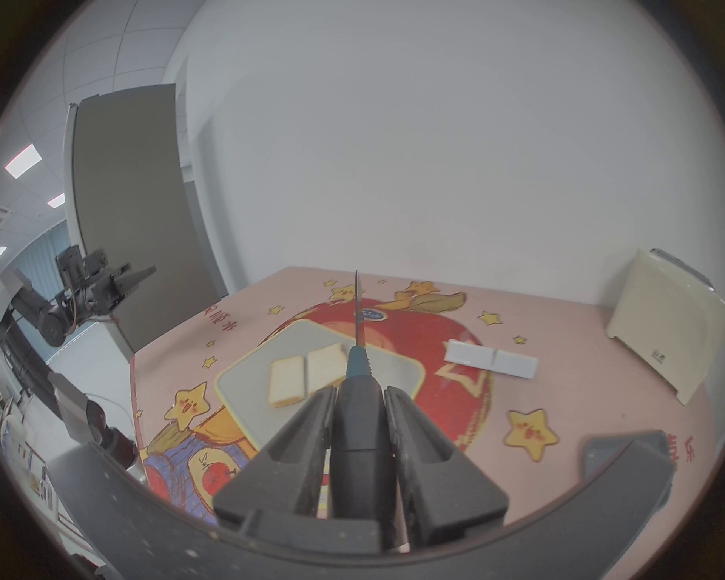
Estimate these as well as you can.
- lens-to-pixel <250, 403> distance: 0.267 m
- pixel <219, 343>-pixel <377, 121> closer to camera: Pixel <377, 121>
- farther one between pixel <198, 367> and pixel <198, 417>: Pixel <198, 367>
